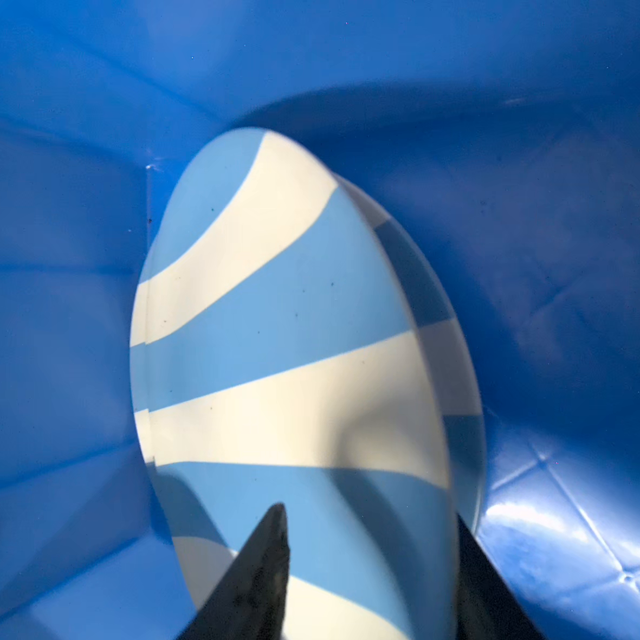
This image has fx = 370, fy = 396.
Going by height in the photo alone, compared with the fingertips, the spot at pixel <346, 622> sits lower.
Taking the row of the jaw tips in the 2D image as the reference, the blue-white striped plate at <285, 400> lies above it.
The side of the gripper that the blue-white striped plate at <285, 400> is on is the left.
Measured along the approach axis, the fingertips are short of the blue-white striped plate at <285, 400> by 1.5 in.
